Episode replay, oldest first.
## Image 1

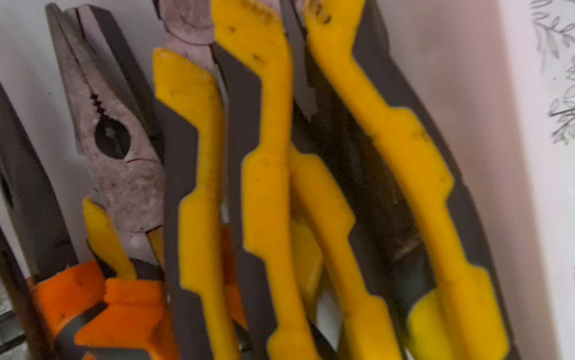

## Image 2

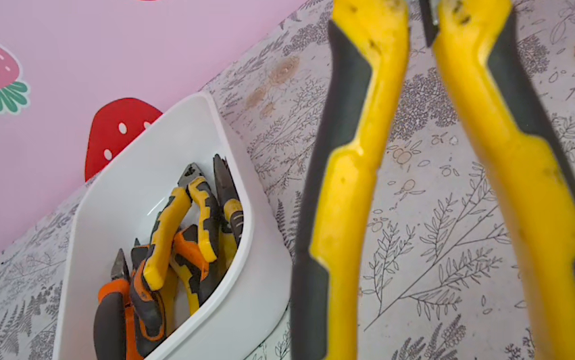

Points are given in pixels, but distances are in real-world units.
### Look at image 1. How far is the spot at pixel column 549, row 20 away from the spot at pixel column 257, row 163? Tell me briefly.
Just about 10.3 centimetres.

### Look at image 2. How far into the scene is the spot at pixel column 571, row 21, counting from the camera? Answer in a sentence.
I'd estimate 27.2 centimetres.

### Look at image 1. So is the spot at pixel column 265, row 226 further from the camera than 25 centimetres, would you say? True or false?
False.

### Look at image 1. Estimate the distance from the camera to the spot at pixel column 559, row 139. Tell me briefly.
13.8 centimetres from the camera.

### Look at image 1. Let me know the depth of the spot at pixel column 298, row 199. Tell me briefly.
Approximately 11.3 centimetres.

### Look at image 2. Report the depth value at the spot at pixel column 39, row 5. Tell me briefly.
Around 54.0 centimetres.

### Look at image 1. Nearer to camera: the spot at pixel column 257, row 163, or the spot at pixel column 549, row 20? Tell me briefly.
The spot at pixel column 257, row 163, I think.

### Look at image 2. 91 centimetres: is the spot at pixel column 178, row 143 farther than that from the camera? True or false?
False.

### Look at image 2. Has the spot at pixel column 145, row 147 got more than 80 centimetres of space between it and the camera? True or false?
False.

